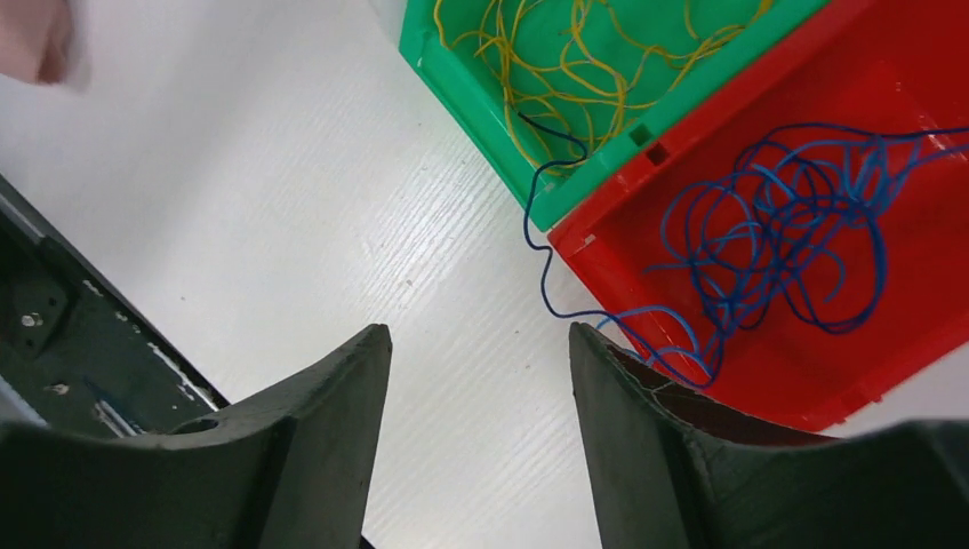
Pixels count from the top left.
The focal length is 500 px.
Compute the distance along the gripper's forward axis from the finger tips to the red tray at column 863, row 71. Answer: 13.3 cm
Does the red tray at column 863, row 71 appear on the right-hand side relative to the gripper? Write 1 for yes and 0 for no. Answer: 1
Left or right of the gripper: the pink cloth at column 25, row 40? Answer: left
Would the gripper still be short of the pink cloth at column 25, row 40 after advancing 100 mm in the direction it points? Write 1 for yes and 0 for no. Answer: 1
